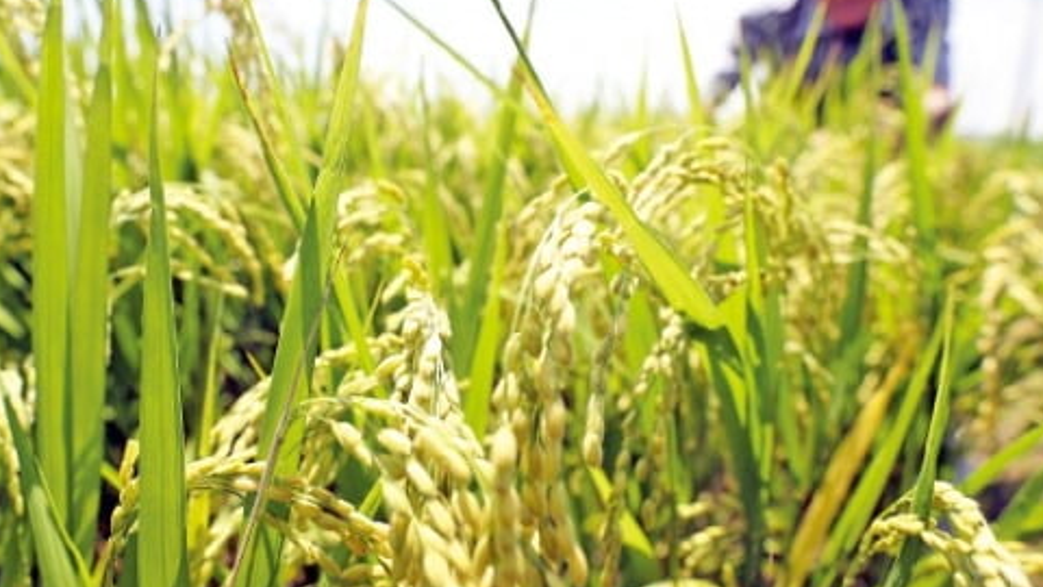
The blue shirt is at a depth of 6.4 feet.
